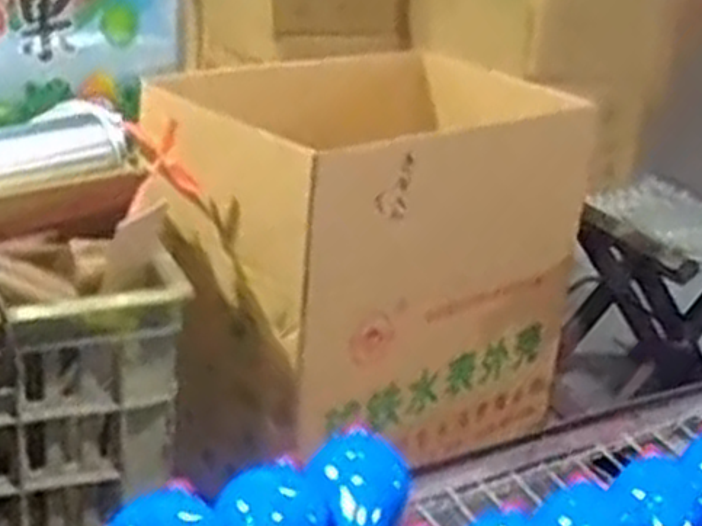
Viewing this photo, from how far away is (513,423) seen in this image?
1.26m

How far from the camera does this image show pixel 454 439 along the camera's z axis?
1.18 meters

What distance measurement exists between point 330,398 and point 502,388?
0.26m

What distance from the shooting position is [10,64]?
130.3cm

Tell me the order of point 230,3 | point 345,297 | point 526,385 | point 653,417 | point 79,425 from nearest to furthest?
1. point 79,425
2. point 345,297
3. point 653,417
4. point 526,385
5. point 230,3

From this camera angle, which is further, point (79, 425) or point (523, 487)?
point (523, 487)

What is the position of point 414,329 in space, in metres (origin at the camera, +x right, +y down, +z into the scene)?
(0.061, 0.063, 1.054)

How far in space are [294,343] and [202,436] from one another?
0.675 feet

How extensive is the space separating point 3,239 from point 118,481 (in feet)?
0.70

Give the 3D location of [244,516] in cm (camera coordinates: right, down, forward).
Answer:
(-7.6, 18.3, 80.9)

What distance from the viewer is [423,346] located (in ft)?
3.51

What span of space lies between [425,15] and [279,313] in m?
1.27

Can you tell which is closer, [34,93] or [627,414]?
[627,414]

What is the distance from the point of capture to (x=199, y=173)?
0.99 m

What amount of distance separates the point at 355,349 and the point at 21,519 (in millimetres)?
316

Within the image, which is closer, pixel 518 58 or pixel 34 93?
pixel 34 93

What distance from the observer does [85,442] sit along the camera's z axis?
88.2 cm

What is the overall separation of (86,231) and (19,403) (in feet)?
0.46

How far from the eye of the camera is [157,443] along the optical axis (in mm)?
908

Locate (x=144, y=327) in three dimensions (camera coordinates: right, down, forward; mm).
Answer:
(-160, 50, 865)

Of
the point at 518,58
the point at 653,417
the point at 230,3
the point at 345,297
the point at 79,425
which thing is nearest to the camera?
the point at 79,425

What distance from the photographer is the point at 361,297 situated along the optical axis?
99.2cm

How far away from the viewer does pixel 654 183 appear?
54.84 inches
